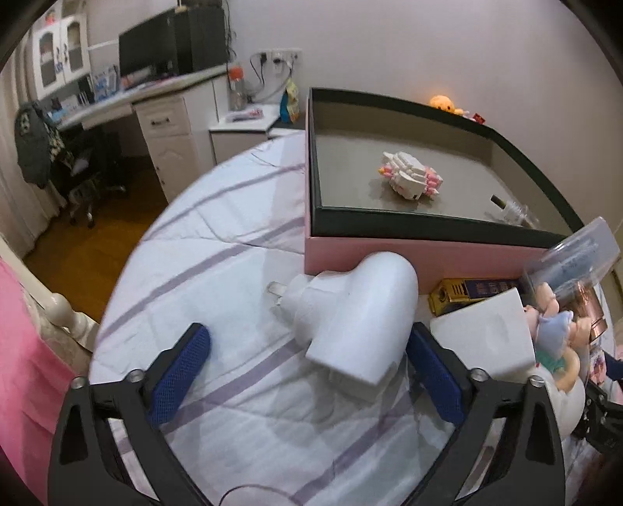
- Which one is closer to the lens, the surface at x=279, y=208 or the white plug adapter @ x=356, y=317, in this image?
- The white plug adapter @ x=356, y=317.
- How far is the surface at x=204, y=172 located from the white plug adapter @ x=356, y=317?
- 1.184 m.
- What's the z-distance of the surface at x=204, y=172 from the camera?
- 1.050 m.
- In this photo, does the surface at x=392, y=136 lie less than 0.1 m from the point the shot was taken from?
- No.
